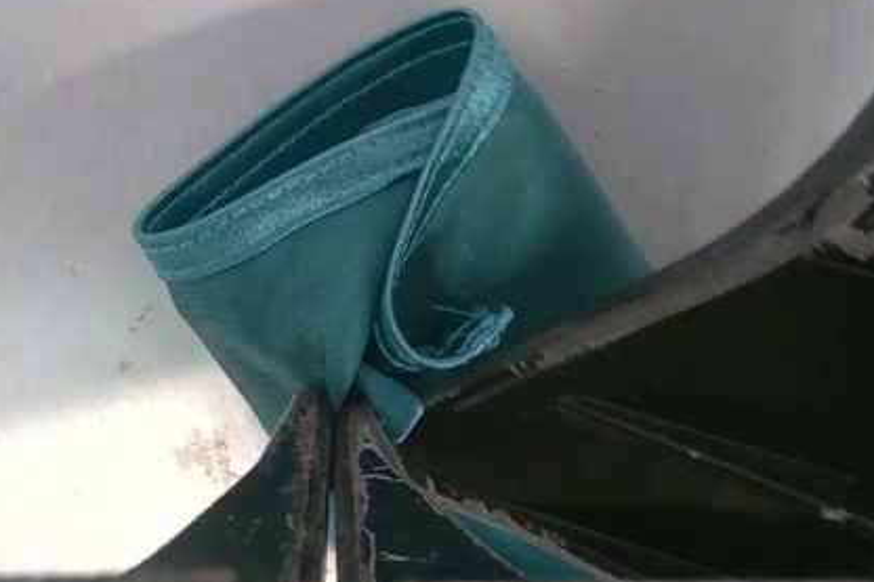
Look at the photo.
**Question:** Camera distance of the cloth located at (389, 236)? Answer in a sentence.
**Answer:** By my estimate, the cloth located at (389, 236) is 14.4 cm from the camera.

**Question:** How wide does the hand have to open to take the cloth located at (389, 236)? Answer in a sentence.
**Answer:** For the cloth located at (389, 236), the width is 7.1 cm.

